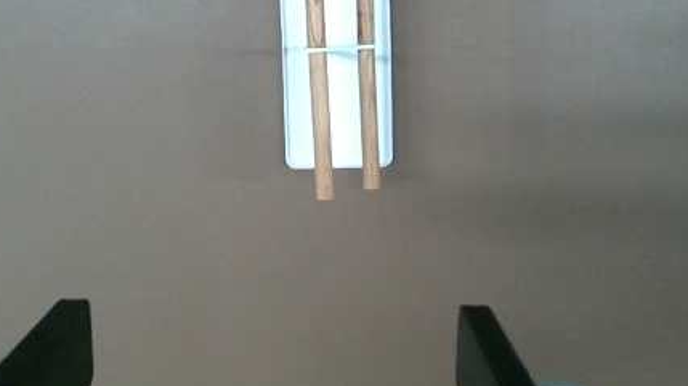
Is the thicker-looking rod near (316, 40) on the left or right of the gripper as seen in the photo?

In the photo, the thicker-looking rod near (316, 40) is found to the right of the gripper.

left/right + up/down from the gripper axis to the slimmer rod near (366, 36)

The in-plane displacement from the gripper axis to the slimmer rod near (366, 36) amounts to 52 millimeters to the right and 89 millimeters up.

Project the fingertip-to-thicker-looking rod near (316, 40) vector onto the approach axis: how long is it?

Along the gripper's pointing direction, the thicker-looking rod near (316, 40) lies ahead of the fingertips by 335 millimeters.

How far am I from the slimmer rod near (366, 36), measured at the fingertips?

The gap between the jaw tips and the slimmer rod near (366, 36) is about 374 millimeters.

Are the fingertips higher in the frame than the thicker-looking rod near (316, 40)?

No.

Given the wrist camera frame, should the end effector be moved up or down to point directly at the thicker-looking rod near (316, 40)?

As shown by the wrist cam, the gripper reaches the thicker-looking rod near (316, 40) in aim by moving up.

